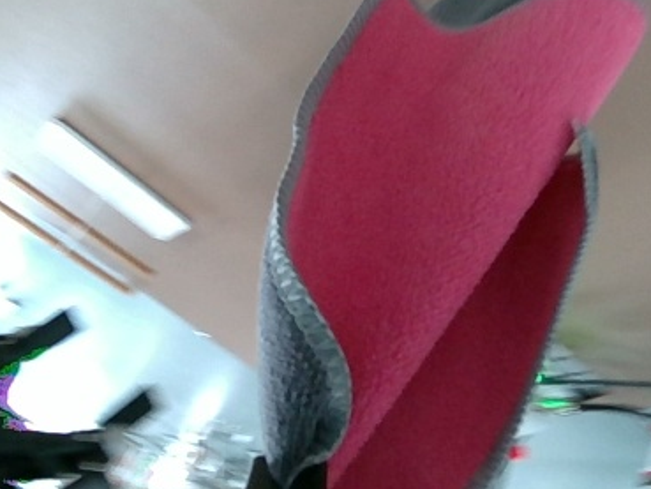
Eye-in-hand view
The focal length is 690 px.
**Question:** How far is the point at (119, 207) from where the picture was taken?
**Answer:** 109.2 cm

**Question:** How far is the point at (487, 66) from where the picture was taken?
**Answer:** 21.4 cm

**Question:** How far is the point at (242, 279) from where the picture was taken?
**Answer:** 111.5 cm

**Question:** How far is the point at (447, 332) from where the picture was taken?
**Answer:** 21.1 cm

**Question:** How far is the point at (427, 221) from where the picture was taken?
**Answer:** 19.0 cm

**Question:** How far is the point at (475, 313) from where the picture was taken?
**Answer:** 21.3 cm

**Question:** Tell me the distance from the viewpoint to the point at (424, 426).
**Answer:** 19.7 cm

